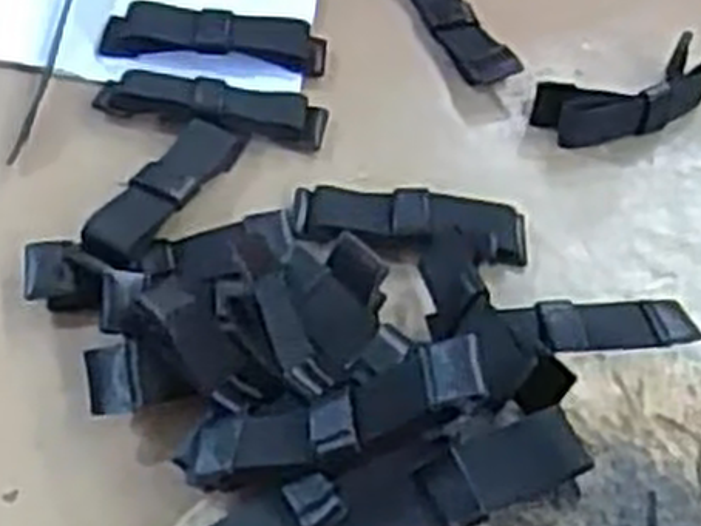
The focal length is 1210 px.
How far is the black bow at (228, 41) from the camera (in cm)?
38.1
